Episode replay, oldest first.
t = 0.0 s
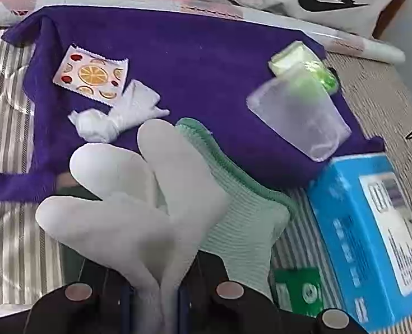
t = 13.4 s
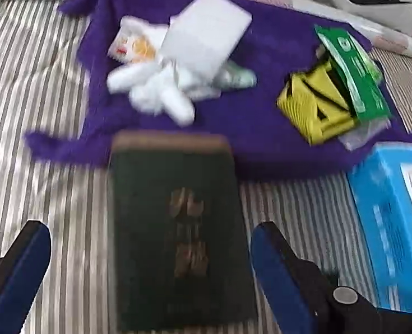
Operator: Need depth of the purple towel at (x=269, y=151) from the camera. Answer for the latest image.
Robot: 269 millimetres
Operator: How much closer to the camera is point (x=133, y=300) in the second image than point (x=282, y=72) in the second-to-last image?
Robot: 225 millimetres
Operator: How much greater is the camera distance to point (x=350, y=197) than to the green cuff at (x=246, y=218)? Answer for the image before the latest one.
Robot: 133 millimetres
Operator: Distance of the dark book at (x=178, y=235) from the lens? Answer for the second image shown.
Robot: 185 millimetres
